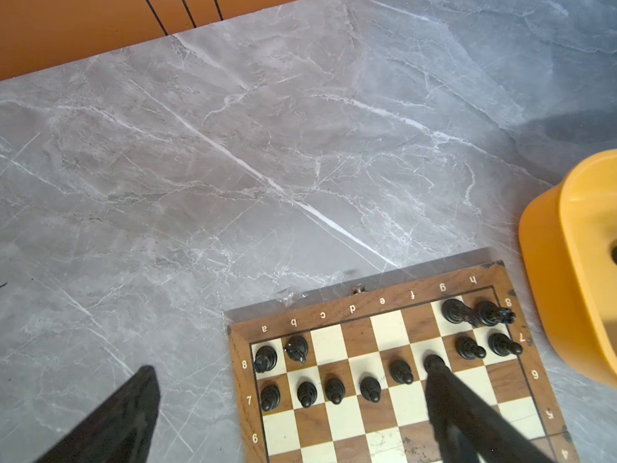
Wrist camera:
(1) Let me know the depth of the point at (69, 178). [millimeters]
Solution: It's roughly 293 millimeters from the lens.
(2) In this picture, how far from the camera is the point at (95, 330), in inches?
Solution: Looks like 10 inches.
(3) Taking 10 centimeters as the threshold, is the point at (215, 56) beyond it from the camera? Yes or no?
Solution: yes
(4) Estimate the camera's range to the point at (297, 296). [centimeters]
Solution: Estimated at 26 centimeters.
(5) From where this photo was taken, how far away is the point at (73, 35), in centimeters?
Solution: The depth is 31 centimeters.
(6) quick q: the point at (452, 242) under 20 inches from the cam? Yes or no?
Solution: yes
